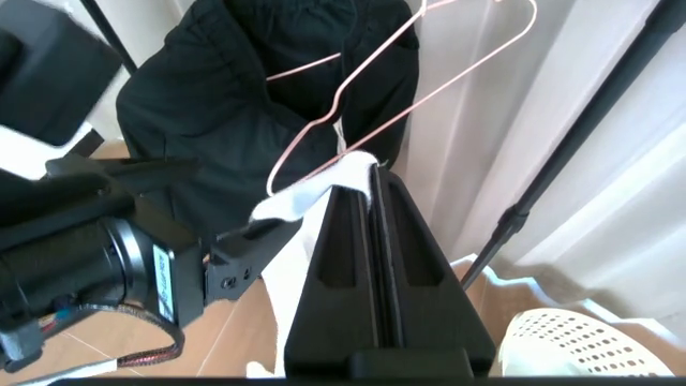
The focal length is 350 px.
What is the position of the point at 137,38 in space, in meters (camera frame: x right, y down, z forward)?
(-0.563, -0.430, 0.953)

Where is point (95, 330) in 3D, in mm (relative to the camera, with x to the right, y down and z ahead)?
(-902, 497, 1267)

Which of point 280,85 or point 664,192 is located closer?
point 280,85

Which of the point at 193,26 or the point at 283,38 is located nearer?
the point at 193,26

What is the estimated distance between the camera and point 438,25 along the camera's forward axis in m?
0.61

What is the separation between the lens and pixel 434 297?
0.276 ft

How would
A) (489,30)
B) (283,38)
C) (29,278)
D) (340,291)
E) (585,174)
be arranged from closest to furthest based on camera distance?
(340,291), (29,278), (283,38), (489,30), (585,174)

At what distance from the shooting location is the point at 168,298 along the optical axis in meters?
0.17

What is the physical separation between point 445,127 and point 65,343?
147.9 centimetres

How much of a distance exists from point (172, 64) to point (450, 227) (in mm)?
930

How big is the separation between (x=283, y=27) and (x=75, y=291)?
0.43 m

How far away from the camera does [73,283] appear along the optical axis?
0.15 meters

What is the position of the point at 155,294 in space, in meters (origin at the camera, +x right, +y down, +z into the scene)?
(-0.093, 0.050, 0.173)

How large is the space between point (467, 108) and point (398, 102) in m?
0.26

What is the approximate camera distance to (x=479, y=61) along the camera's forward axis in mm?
682

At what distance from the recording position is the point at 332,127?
0.54m

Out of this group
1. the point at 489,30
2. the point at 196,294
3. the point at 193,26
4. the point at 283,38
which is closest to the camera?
the point at 196,294

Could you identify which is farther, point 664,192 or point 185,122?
point 664,192

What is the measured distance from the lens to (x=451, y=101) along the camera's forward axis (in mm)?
780

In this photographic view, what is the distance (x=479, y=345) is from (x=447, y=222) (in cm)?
109.7

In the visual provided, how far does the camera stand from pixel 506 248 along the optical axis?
1.15 m

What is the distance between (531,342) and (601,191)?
0.59 meters

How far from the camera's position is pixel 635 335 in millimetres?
1158
